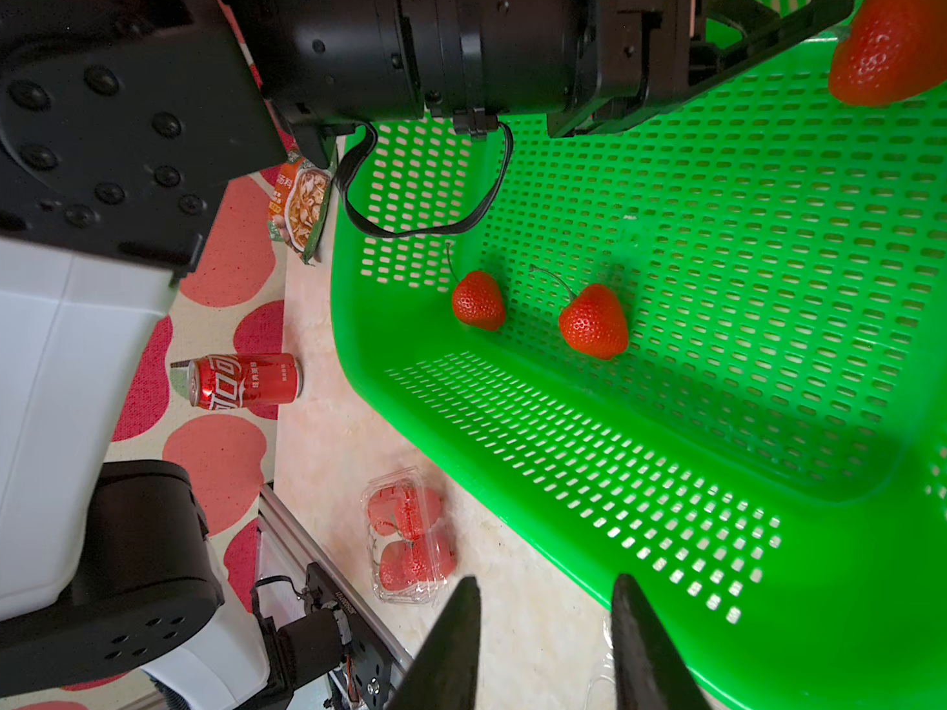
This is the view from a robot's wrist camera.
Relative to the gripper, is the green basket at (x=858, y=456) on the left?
No
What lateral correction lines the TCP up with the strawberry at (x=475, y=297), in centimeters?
4.7 centimetres to the left
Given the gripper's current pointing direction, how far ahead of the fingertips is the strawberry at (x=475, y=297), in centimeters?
Approx. 23.9 centimetres
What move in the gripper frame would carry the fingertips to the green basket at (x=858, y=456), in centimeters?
14.1 centimetres to the right; 3.3 centimetres down; 9.3 centimetres forward
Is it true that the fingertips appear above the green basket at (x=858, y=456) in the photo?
No
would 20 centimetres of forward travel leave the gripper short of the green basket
No
